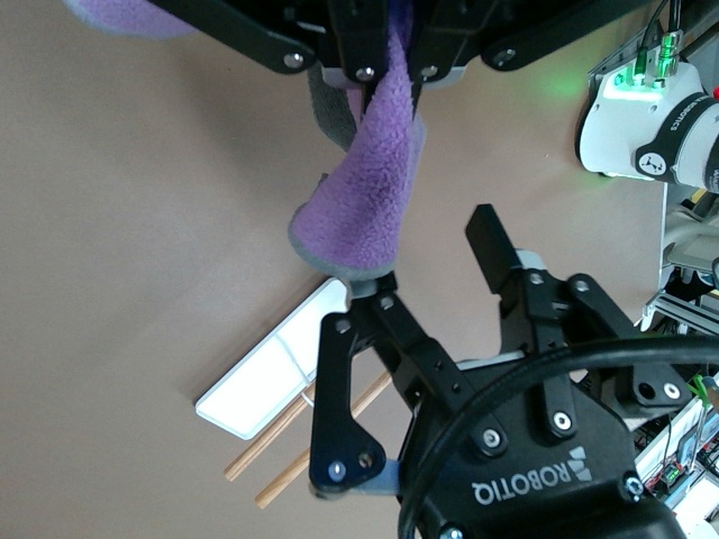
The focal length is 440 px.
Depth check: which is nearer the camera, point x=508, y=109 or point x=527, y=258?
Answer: point x=527, y=258
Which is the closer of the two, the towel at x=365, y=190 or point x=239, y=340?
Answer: the towel at x=365, y=190
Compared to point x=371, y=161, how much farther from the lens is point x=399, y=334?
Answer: about 29mm
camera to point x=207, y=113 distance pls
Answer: about 402mm
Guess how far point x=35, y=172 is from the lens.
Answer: about 354mm
